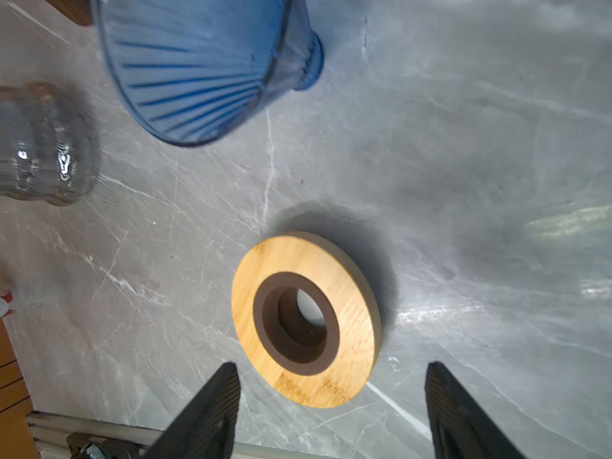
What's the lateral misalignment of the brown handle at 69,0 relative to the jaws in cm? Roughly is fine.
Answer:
17 cm to the left
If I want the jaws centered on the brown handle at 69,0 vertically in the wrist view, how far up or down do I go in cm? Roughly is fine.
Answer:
13 cm up
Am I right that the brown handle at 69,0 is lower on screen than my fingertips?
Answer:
no
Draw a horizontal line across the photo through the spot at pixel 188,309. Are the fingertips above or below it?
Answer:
below
